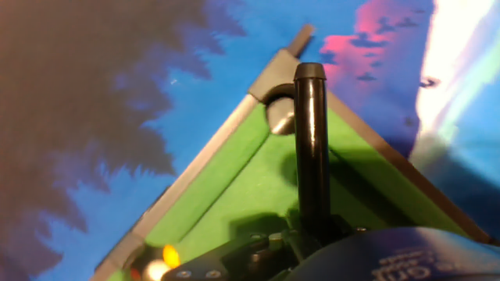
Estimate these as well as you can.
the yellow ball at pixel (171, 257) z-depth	10.4 in
